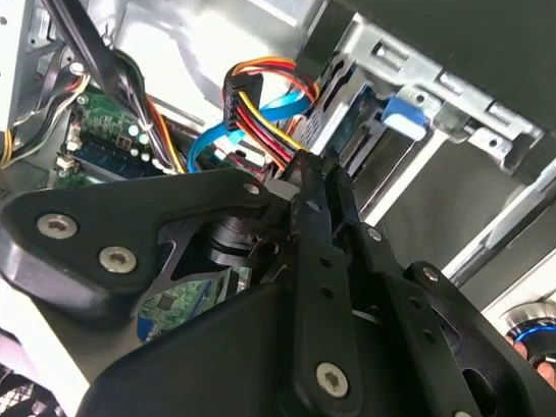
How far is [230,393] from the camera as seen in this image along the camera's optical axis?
0.062m

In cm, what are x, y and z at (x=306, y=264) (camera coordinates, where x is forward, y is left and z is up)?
(8.7, -0.6, -1.2)

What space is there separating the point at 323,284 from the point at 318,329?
1.3 centimetres

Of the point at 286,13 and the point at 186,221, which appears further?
the point at 286,13

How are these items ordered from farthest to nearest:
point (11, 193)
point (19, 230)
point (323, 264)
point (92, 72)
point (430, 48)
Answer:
point (11, 193) > point (92, 72) > point (430, 48) > point (323, 264) > point (19, 230)

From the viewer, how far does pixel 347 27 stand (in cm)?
12.6

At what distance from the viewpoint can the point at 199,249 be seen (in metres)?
0.107

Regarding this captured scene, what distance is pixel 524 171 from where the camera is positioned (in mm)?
149

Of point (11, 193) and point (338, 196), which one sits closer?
point (338, 196)

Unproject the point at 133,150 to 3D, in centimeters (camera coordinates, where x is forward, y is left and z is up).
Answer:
(31.7, 11.2, 4.5)

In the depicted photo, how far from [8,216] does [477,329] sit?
10.5 cm

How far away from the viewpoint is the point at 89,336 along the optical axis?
0.221 ft

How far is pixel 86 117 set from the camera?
0.316 meters

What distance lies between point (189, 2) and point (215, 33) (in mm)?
26

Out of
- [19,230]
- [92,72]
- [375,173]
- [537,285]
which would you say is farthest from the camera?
[537,285]

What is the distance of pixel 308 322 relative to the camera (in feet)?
0.233

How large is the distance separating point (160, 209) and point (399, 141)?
11.0 cm

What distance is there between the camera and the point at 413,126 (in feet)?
0.488

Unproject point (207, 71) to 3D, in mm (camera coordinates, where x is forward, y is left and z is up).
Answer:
(307, 53, 104)

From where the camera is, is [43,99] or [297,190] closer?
[297,190]

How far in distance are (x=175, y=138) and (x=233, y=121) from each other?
0.115m

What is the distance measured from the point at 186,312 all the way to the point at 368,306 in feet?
1.194

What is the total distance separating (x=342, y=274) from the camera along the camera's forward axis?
0.293ft
